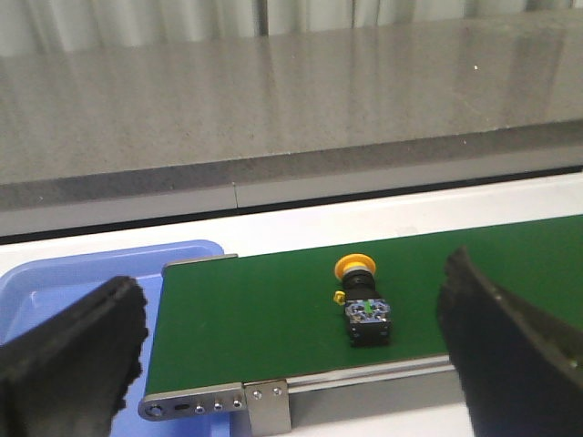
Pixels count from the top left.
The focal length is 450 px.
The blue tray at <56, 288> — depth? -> Roughly 54.6 centimeters
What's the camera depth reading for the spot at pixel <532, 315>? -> Roughly 8.6 centimeters
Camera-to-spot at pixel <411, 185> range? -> Roughly 66.2 centimeters
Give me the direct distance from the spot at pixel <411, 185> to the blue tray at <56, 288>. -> Roughly 49.4 centimeters
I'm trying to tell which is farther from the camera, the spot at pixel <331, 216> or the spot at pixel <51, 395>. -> The spot at pixel <331, 216>
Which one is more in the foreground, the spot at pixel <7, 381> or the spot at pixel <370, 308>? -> The spot at pixel <7, 381>
